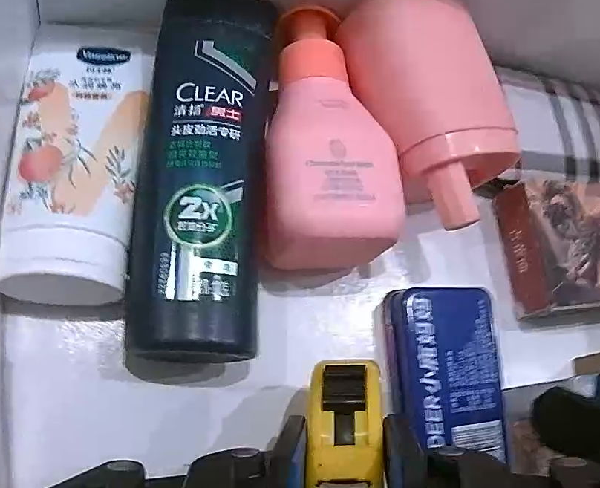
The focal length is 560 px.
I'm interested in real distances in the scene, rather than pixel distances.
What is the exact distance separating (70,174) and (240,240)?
57 millimetres

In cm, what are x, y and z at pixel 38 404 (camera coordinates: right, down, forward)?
(-8.4, 4.8, 15.7)

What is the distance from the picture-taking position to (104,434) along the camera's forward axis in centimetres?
16.1

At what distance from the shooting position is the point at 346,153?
17.1 cm

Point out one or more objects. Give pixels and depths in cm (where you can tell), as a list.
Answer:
- blue tin (447, 381): 18.9 cm
- pink pump bottle (332, 158): 16.9 cm
- pink cap-shaped bottle (425, 99): 18.1 cm
- yellow tape measure (347, 433): 12.9 cm
- white Vaseline tube (68, 173): 15.8 cm
- dark Clear bottle (198, 180)

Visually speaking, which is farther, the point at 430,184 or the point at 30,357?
the point at 430,184

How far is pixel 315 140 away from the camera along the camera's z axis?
0.560 feet

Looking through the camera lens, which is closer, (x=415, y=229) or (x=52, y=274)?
(x=52, y=274)

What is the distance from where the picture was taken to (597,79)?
0.825 feet

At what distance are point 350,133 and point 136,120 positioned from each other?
71 millimetres

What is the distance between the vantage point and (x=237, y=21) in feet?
0.61

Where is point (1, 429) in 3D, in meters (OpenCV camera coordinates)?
(-0.091, 0.053, 0.142)

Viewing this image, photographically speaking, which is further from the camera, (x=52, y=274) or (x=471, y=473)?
(x=52, y=274)

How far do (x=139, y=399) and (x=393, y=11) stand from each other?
0.16 meters

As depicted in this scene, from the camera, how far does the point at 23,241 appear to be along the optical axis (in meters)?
0.15

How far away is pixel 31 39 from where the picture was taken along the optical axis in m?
0.18

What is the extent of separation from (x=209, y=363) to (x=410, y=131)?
10.2 centimetres

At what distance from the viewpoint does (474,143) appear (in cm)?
17.8
